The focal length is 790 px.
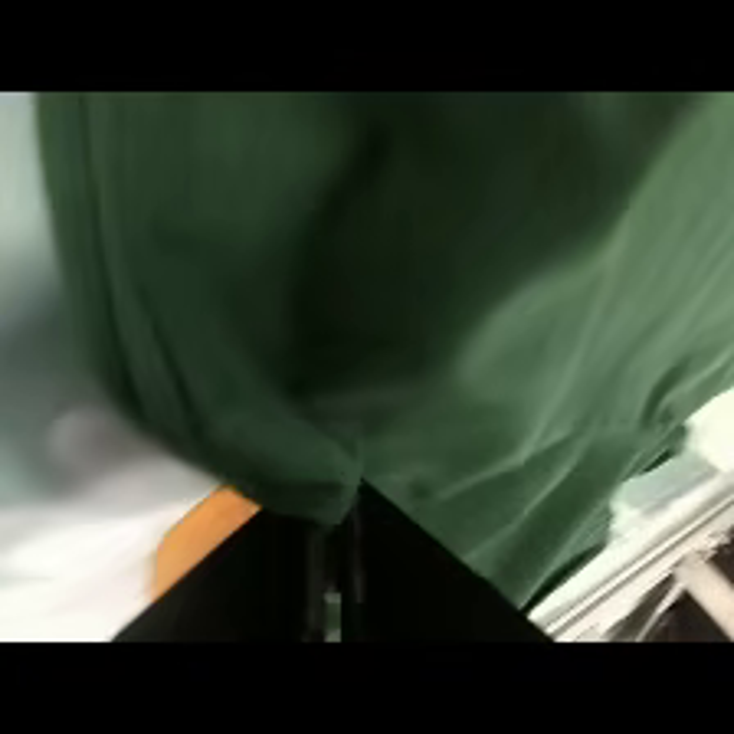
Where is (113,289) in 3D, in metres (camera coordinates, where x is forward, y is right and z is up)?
(0.109, -0.032, 0.012)

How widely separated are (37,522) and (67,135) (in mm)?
63

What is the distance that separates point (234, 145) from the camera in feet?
0.349

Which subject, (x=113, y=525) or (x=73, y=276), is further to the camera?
(x=113, y=525)

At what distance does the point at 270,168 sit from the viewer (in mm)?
112

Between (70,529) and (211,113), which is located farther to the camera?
(70,529)

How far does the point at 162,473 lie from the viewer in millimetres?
138

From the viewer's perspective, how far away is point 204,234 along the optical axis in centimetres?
11.3

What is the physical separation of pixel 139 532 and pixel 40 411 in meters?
0.039

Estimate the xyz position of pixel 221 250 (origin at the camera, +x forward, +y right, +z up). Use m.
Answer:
(0.117, -0.018, 0.019)

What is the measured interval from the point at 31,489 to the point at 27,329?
0.030m

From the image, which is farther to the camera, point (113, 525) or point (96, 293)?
point (113, 525)

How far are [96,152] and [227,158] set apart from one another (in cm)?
1.9

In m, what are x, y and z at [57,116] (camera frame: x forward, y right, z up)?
(0.089, -0.032, 0.030)

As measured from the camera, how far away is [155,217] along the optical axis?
10.6cm

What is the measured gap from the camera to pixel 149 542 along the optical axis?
5.78 inches

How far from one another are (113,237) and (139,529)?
6.1 centimetres

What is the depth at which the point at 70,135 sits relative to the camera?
0.301 feet

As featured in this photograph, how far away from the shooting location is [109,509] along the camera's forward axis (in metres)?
0.135

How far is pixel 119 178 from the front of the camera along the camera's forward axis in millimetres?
99
